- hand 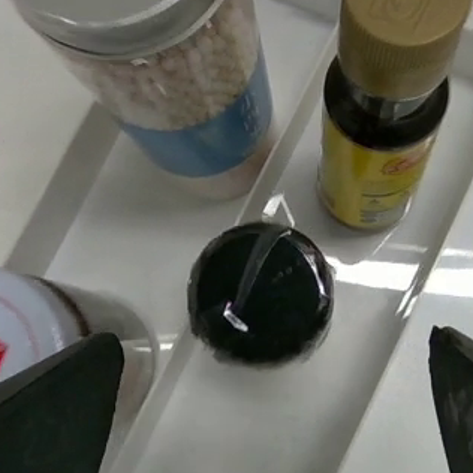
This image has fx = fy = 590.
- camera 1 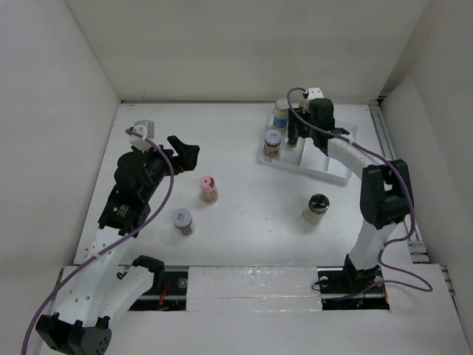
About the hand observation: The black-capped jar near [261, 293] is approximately 40 mm in width.
